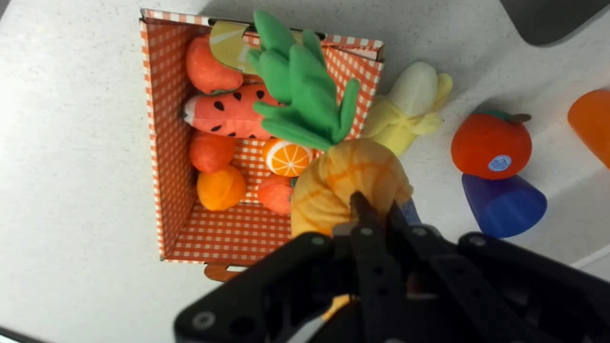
At which pixel can you see the blue cup, and how far away, in centimetres?
(503, 205), 38.0cm

Find the basket. Give the pixel, then the depth in centimetres.
(165, 143), 31.5cm

Is there a pale yellow banana plush in view?
yes

What distance separates the point at (457, 76) from the camera, in centimetres? Digits only.
38.3

From where this photo was taken, how far away is the red plush fruit at pixel (493, 145), in centimetres? Digits only.
35.6

